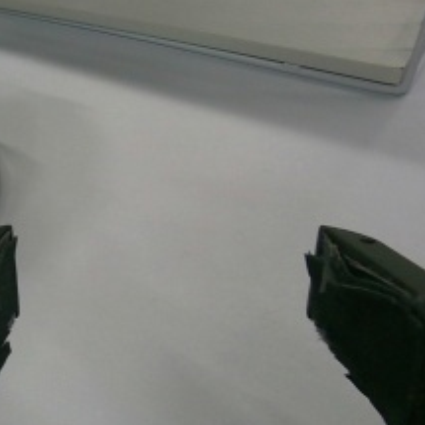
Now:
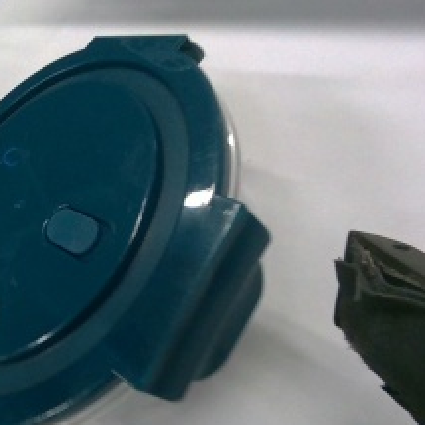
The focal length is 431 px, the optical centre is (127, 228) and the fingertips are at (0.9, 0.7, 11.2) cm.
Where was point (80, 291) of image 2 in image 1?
out of view
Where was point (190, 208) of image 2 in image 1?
out of view
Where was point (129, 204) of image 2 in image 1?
out of view
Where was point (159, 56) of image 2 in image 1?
out of view
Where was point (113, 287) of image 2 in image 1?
out of view
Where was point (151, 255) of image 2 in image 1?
out of view
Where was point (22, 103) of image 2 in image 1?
out of view
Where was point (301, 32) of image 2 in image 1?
[74, 74]
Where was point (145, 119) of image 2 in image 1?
out of view
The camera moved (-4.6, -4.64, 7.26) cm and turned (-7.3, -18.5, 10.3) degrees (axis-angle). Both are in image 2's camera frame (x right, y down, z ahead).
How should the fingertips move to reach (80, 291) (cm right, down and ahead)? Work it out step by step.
In image 1: out of view, so can't triangulate
Depth by eye ~ 11.7 cm
Right of the camera = (x - centre x) * depth / focal length = (80 - 127) * 11.7 / 431 = -1.3 cm
Down from the camera = (y - centre y) * depth / focal length = (291 - 228) * 11.7 / 431 = 1.7 cm
From the fingertips = (right, down, depth) - fingertips = (-1.3, 1.7, 11.7) - (0.9, 0.7, 11.2) = (-2.2, 1.0, 0.5) cm
Is that point where the fingertips would close? maybe
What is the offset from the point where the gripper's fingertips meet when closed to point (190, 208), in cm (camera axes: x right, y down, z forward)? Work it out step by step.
In image 1: out of view, so can't triangulate
Depth by eye ~ 11.0 cm
Right of the camera = (x - centre x) * depth / focal length = (190 - 127) * 11.0 / 431 = 1.6 cm
Down from the camera = (y - centre y) * depth / focal length = (208 - 228) * 11.0 / 431 = -0.5 cm
From the fingertips = (right, down, depth) - fingertips = (1.6, -0.5, 11.0) - (0.9, 0.7, 11.2) = (0.7, -1.2, -0.2) cm
Is that point where the fingertips would close? maybe
